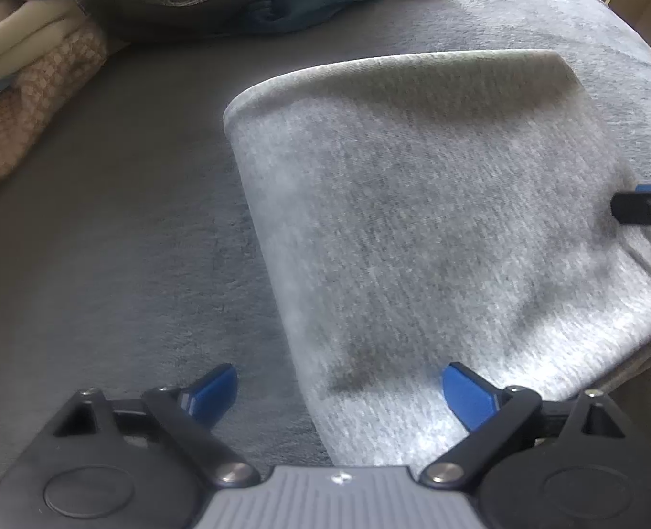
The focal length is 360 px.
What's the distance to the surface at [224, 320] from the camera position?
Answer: 185 mm
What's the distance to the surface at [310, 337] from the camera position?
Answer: 168 mm
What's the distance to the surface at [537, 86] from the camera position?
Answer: 195 mm
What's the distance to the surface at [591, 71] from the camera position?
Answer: 295 mm
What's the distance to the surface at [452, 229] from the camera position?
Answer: 177 mm
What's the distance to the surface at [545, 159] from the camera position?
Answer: 186 mm
